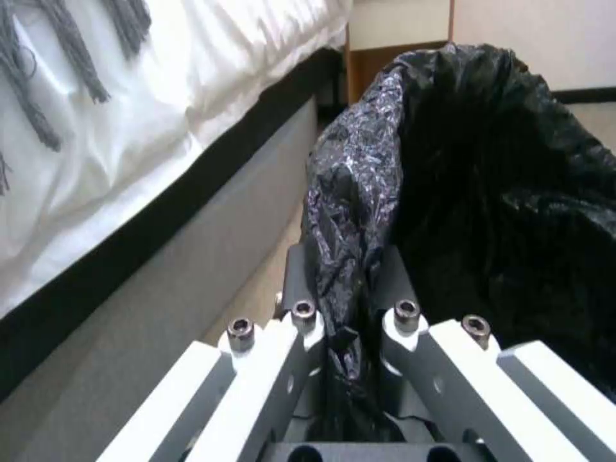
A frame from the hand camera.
<question>What distance separates the spot at column 477, row 378 from the spot at column 554, row 206? Answer in millimeters. Just the number.</question>
<answer>160</answer>
<question>which is deeper the spot at column 222, row 124 or the spot at column 477, row 378</question>
<answer>spot at column 222, row 124</answer>
<question>Find the distance between the spot at column 598, row 78 and the camera. Answer in millimeters. Just the number.</question>
<answer>1291</answer>
<question>If you measured from the camera, would the spot at column 210, row 122 or the spot at column 199, row 330 be closer?</question>
<answer>spot at column 210, row 122</answer>
<question>Compare the depth of the spot at column 48, row 377 and the spot at column 554, row 206. Which is farther?</question>
<answer>spot at column 48, row 377</answer>
<question>The spot at column 199, row 330 from the spot at column 222, row 124, distance? Answer in millimeters. Just the number.</question>
<answer>290</answer>
